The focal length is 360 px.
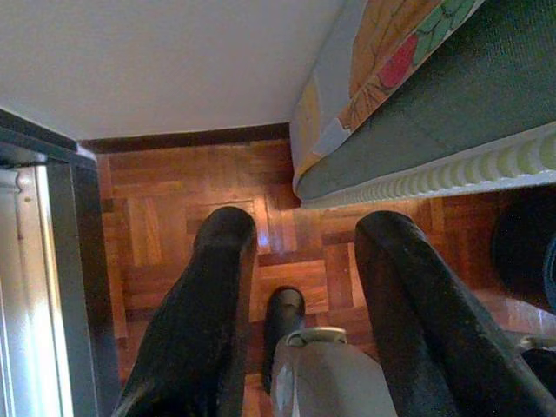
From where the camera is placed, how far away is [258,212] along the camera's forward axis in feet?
2.185

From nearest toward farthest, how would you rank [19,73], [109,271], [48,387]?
[19,73] → [48,387] → [109,271]

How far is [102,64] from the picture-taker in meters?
0.319

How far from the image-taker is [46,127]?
474mm

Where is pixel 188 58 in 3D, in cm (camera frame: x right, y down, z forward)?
(-8.2, -13.8, 32.0)

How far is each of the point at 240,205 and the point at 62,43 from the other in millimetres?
416

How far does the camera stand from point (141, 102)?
424 millimetres

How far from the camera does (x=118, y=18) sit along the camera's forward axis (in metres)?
0.253

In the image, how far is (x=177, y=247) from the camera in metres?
0.657

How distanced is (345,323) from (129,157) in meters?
0.514

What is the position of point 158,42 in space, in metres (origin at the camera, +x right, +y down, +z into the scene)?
(-0.098, -0.138, 0.288)

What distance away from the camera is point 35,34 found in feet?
0.867

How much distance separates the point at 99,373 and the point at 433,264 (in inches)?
24.62

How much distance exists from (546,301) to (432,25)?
1.882ft

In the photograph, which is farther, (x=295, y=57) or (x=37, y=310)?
(x=37, y=310)

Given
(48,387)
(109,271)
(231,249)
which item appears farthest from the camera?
(109,271)

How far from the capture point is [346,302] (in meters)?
0.677

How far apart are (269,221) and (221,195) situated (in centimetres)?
10.4

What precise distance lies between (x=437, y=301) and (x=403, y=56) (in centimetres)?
13.4

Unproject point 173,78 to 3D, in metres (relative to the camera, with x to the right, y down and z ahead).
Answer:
(-0.107, -0.134, 0.358)

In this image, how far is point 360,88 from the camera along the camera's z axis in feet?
0.711

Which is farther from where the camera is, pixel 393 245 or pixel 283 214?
pixel 283 214

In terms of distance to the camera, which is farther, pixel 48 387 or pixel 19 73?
pixel 48 387
